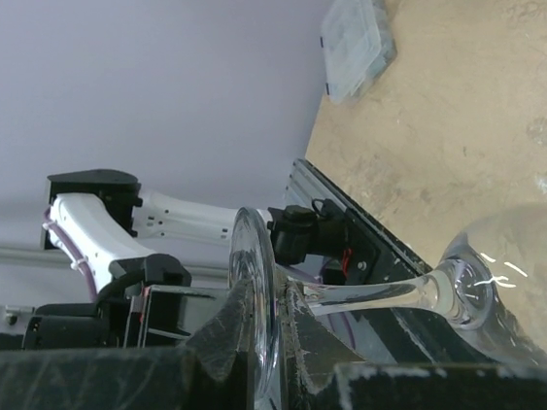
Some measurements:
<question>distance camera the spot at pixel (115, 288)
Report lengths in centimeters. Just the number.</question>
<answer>35.9</answer>
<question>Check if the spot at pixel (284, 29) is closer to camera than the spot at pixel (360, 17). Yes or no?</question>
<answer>No.</answer>
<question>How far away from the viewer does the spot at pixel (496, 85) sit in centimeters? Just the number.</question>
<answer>45.6</answer>
